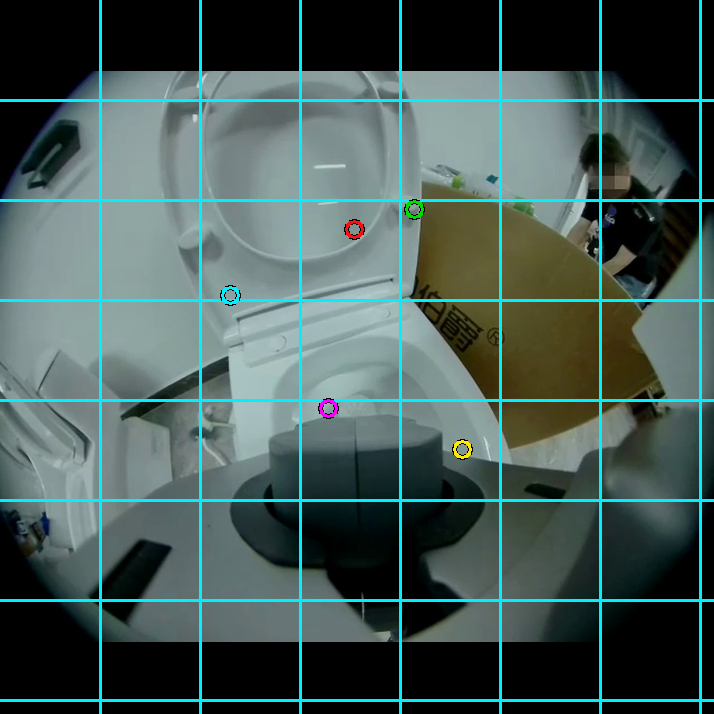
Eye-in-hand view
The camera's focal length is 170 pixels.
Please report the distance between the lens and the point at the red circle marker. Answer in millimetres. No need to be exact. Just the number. 237
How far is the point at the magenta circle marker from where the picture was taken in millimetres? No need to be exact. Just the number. 383
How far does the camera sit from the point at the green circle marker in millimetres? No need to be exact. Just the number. 211
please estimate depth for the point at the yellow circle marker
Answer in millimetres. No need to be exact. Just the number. 218
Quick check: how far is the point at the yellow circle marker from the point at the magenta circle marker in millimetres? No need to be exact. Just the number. 284
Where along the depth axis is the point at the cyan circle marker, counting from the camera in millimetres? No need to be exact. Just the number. 211
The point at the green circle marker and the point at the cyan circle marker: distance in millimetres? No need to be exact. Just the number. 319
